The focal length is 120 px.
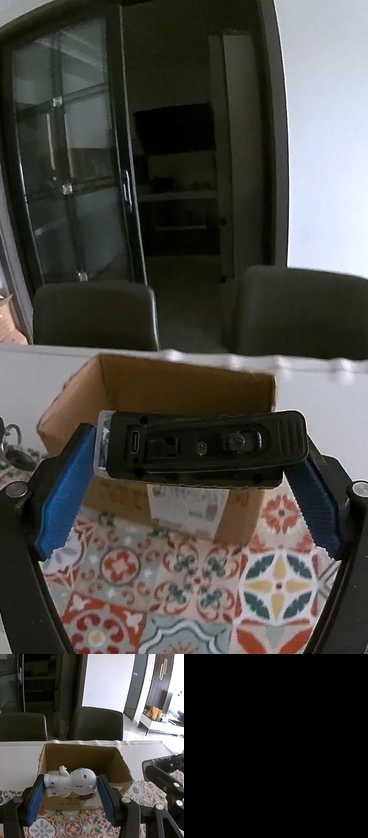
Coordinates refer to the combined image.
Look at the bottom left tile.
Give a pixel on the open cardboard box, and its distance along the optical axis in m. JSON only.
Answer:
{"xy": [123, 768], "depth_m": 0.340}

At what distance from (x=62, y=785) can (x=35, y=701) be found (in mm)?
3083

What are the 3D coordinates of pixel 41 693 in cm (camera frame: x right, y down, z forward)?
(-119.2, -131.4, 254.4)

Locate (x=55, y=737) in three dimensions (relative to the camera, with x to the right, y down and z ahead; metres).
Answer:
(-0.559, -0.142, 1.802)

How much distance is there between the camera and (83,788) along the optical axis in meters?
0.105

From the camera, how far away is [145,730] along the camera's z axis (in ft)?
8.809

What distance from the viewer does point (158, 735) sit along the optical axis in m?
2.750

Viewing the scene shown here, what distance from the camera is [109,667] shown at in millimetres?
1166

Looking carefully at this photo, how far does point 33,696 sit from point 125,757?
9.238 feet

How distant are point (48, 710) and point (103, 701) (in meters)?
1.630

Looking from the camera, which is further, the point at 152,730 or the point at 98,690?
the point at 152,730

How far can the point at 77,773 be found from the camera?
109 millimetres

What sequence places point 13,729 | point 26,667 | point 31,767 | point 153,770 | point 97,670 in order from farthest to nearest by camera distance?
point 26,667, point 97,670, point 13,729, point 31,767, point 153,770

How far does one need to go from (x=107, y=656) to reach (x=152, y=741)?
1036 mm

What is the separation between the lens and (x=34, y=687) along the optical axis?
239.3 cm

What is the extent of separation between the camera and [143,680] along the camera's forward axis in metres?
2.427

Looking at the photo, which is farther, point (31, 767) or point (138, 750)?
point (138, 750)

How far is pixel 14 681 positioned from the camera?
3.343ft

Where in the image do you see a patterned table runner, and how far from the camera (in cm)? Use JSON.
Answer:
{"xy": [72, 829], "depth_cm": 28.8}
